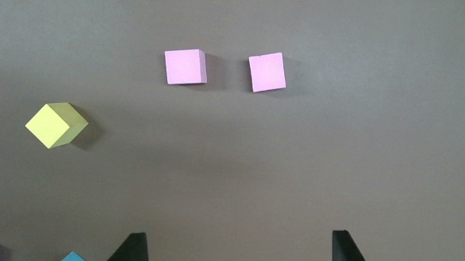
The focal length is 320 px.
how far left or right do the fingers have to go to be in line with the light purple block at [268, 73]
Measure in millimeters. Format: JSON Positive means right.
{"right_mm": 26}
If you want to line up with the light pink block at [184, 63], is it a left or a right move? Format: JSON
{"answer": "left"}
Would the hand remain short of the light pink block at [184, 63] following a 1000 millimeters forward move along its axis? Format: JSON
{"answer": false}
